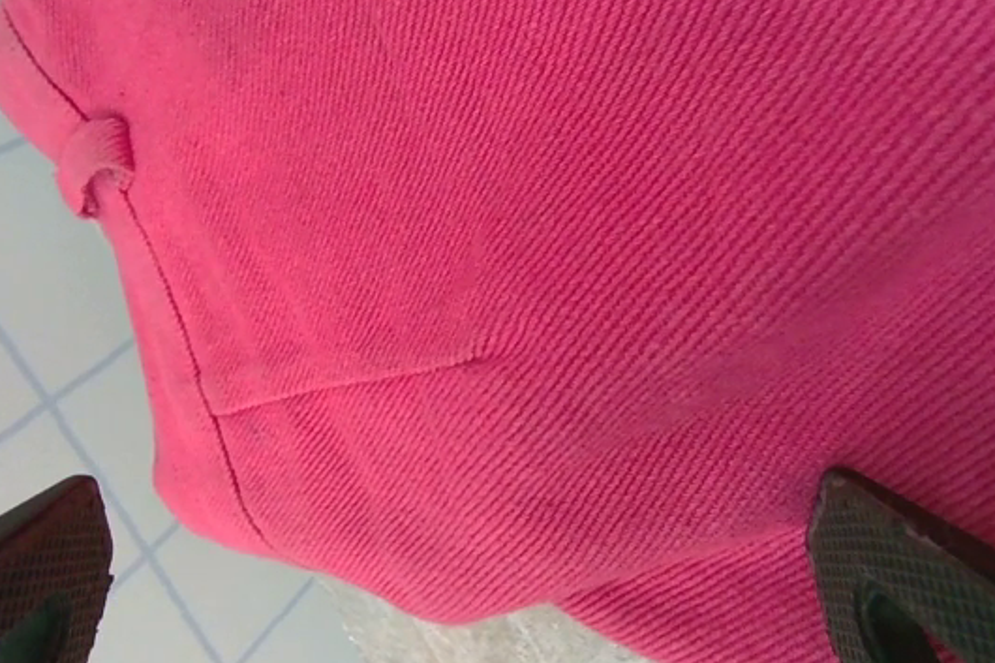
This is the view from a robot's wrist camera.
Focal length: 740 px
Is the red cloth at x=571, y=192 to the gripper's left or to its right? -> Right
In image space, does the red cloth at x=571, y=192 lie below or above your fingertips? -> Above
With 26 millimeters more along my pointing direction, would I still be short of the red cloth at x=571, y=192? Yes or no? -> No
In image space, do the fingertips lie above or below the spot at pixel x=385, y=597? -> Above
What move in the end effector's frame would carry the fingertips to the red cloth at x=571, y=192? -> 13 millimeters right; 40 millimeters up; 12 millimeters forward
